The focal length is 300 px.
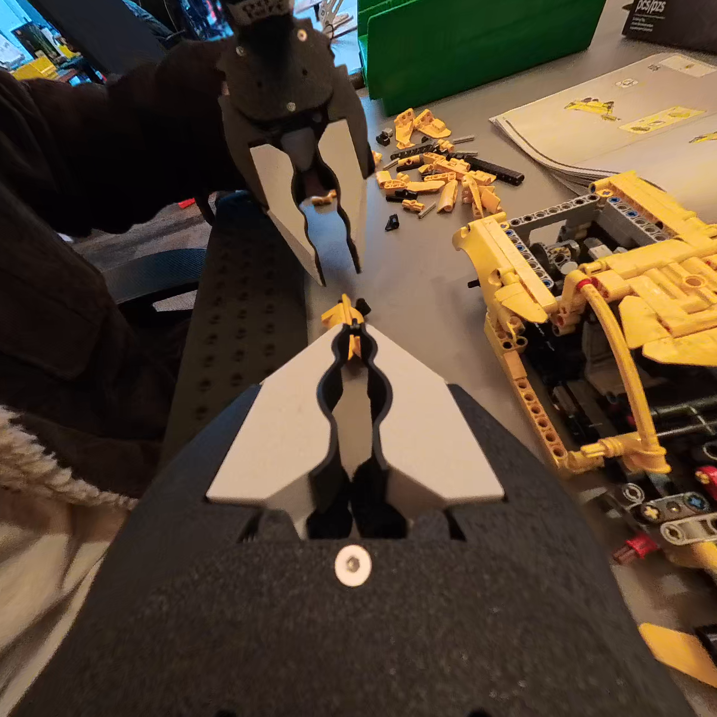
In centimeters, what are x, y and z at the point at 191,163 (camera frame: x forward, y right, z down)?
(31.4, -17.5, -20.3)

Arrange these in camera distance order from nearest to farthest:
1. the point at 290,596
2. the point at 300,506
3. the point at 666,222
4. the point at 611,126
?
1. the point at 290,596
2. the point at 300,506
3. the point at 666,222
4. the point at 611,126

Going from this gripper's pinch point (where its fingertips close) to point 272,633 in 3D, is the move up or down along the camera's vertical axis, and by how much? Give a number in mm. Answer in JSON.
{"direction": "down", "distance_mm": 54}

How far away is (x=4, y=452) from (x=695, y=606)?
12.17 inches

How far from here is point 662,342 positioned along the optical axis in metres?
0.11

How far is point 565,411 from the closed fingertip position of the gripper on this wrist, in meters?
0.12

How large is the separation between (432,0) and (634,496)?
0.50 meters

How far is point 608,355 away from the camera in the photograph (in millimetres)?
157

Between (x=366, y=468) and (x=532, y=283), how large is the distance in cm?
14.2

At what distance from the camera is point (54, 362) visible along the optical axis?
20.1 cm

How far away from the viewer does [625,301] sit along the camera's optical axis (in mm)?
125

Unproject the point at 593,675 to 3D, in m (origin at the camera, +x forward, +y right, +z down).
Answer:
(0.039, 0.031, 0.041)

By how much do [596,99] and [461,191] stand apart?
18.0 cm

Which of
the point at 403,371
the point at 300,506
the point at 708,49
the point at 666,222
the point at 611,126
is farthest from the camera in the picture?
the point at 708,49

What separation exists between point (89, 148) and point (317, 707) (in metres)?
0.44

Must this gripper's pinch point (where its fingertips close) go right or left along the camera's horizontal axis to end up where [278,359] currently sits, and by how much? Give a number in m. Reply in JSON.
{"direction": "left", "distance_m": 0.058}

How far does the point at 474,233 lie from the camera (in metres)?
0.20

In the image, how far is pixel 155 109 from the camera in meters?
0.28

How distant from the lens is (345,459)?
190 millimetres

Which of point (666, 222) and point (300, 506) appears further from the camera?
point (666, 222)

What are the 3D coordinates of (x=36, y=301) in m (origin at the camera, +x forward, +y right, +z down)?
(0.200, -0.215, -0.038)

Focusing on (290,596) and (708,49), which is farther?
(708,49)

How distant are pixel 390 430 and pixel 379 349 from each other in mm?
41

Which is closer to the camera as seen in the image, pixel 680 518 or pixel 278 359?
pixel 680 518

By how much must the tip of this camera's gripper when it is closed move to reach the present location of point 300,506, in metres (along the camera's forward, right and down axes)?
(-0.083, -0.013, 0.049)

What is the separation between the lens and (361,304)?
0.23 metres

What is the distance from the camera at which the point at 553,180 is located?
27.4cm
